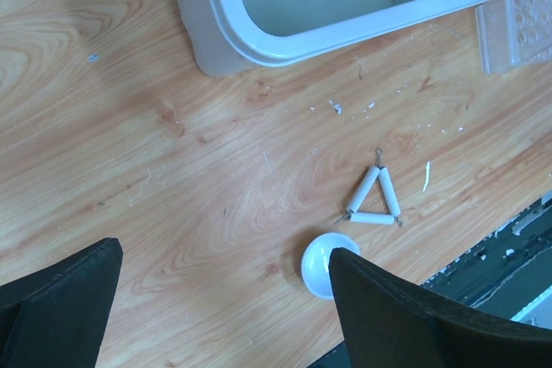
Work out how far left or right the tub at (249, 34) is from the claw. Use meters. Right by 0.011 m.
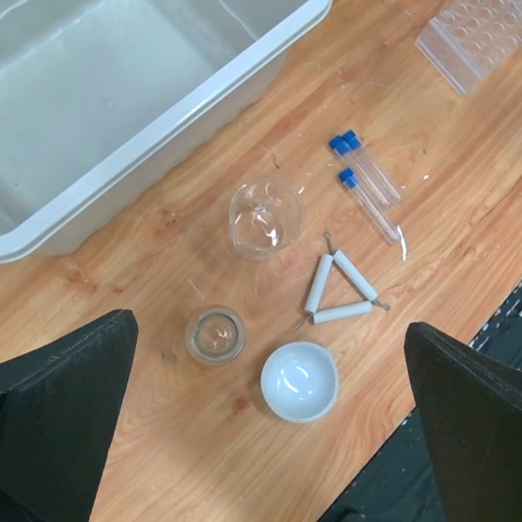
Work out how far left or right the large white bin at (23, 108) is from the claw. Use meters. Left by 0.218 m.
